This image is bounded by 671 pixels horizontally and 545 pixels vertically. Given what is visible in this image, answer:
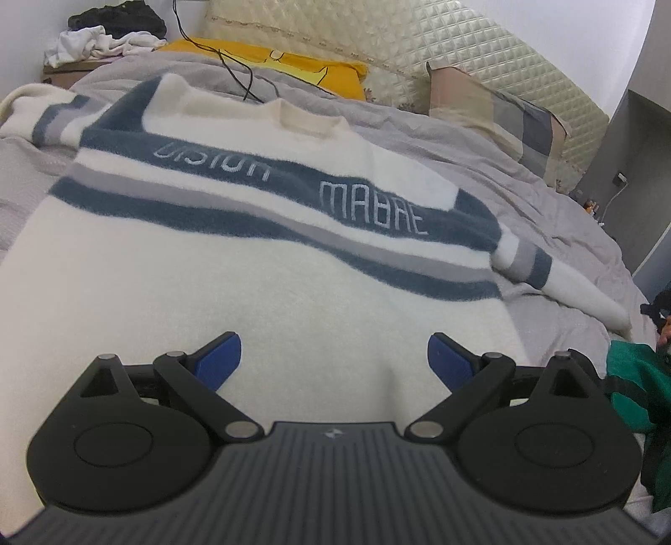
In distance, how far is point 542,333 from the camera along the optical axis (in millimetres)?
324

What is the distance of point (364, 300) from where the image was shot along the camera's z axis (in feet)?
0.81

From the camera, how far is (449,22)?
854 millimetres

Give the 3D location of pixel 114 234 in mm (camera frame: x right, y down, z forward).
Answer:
(-186, -23, 217)

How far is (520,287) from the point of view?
365mm

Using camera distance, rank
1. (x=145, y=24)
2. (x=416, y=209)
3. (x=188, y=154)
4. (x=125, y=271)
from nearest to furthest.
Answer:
(x=125, y=271)
(x=188, y=154)
(x=416, y=209)
(x=145, y=24)

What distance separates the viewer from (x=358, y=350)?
0.680 ft

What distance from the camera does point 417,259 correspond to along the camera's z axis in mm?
323

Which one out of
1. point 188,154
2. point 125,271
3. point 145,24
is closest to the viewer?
point 125,271

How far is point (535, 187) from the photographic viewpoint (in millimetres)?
841

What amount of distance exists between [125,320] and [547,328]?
44.7 centimetres

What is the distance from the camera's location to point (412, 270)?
307 millimetres

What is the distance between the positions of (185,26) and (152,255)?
1235mm

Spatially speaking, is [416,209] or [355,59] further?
[355,59]

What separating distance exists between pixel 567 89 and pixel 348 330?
1.50 m

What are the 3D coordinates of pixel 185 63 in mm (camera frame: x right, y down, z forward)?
(-338, -448, 544)

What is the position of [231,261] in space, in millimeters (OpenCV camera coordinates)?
(-81, 0, 238)

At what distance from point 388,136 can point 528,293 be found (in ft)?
1.51

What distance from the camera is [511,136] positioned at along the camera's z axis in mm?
965

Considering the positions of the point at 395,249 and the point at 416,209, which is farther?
the point at 416,209

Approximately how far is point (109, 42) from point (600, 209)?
2.41m

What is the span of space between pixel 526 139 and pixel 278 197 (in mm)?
1124

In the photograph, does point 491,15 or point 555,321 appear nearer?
point 555,321
